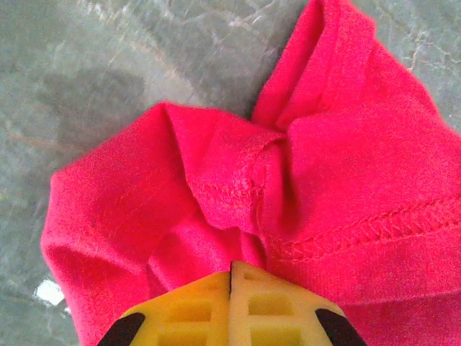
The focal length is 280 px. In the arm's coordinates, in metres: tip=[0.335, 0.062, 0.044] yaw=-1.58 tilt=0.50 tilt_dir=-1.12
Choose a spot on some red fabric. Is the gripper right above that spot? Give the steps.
Red fabric: pixel (332, 191)
Going straight down, the gripper lands at: (211, 255)
Offset right in the image: about 0.020 m
Offset up in the image: about 0.033 m
Image right, in the arm's axes = (cos(yaw), sin(yaw)) = (cos(-1.58), sin(-1.58)) = (-0.009, -1.000)
Image up, in the arm's axes = (-sin(yaw), cos(yaw)) = (1.000, -0.009)
Move = offset right * image right + offset up * image up = 0.020 * (-0.009, -1.000) + 0.033 * (1.000, -0.009) = (0.033, -0.020) m
Target = tip + move = (0.335, 0.062) + (0.033, -0.020) = (0.368, 0.042) m
Distance to move = sqrt(0.033^2 + (-0.020)^2) = 0.039 m
Lined up (within 0.02 m)? 0.039 >= 0.02, so no
